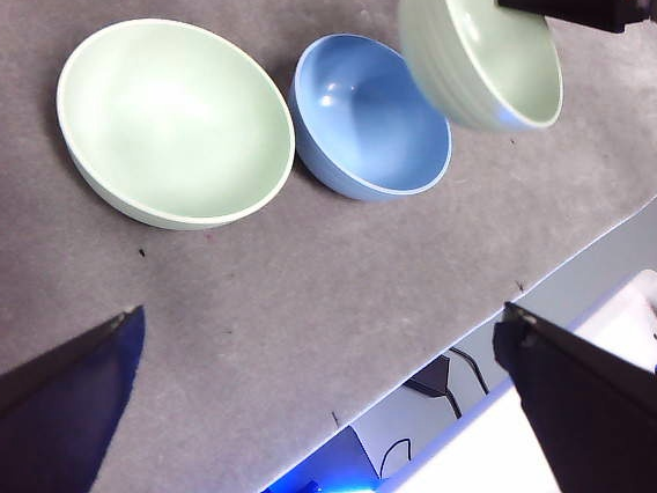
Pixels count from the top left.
the held bowl at 477,35 in-plane TCP correction - 115 mm right, then 60 mm up
the blue bowl at 373,116 offset from the jaw tips along pointing direction - 328 mm
the held bowl at 477,35 camera depth - 394 mm
lateral gap from the gripper to the blue bowl at 373,116 - 42 mm right
